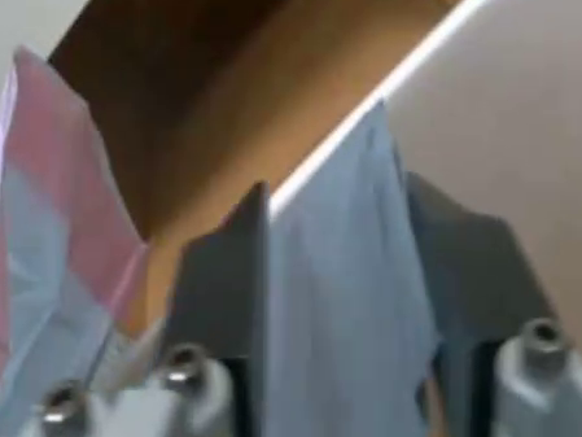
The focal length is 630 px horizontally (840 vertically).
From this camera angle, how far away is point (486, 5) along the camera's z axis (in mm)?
198

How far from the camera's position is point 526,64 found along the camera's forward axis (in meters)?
0.211

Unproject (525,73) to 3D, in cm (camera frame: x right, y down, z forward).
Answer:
(8.1, -3.8, 21.2)

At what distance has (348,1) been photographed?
58.7cm

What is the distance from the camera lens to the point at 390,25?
53.3 centimetres

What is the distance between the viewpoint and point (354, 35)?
22.17 inches

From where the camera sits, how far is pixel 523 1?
0.654 feet

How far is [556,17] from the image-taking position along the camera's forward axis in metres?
0.202

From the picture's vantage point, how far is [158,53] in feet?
2.668

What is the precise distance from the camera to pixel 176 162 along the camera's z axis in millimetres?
705
